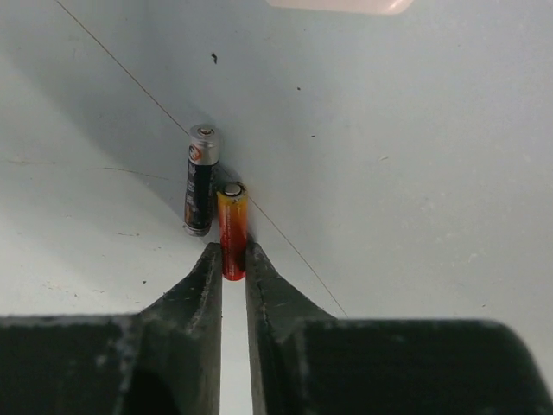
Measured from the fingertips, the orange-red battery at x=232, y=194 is 0.032 m away.
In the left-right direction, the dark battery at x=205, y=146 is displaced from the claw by 0.009 m left.
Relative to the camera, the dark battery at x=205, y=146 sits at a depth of 0.115 m.
